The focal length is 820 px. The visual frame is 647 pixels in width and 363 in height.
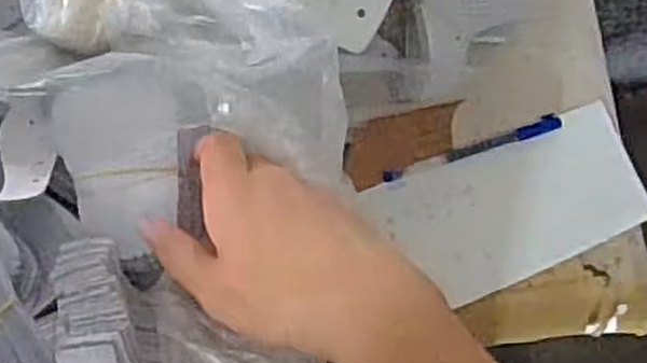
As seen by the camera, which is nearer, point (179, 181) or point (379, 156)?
point (179, 181)

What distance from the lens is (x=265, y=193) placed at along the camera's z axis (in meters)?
0.39

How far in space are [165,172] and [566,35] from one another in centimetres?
35.7

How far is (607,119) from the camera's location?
66.2cm

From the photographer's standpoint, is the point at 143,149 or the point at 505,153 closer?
the point at 143,149

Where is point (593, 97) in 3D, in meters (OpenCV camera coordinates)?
(0.205, -0.065, 0.660)

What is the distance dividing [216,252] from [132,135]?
0.365 ft

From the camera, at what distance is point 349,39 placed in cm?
55.4

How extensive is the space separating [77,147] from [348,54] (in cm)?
19.8

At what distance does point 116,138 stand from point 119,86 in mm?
30

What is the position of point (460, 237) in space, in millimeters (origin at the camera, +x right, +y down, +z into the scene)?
(99, 41, 620)

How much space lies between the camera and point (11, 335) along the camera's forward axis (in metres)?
0.39

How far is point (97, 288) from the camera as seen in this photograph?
432 mm

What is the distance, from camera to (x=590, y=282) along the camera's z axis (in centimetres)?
63.9

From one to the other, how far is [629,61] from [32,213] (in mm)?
1194

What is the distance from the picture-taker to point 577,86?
0.66 meters

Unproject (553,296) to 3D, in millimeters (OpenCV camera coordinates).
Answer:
(167, 84, 632)

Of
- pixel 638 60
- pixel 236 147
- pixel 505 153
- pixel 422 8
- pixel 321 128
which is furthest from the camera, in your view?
pixel 638 60

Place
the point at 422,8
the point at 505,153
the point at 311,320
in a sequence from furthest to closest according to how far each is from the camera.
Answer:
the point at 505,153 → the point at 422,8 → the point at 311,320

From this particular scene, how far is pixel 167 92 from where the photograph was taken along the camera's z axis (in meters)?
0.46

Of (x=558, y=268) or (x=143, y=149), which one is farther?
(x=558, y=268)

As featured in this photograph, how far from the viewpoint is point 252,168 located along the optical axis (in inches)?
16.48

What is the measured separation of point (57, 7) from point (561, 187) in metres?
0.39
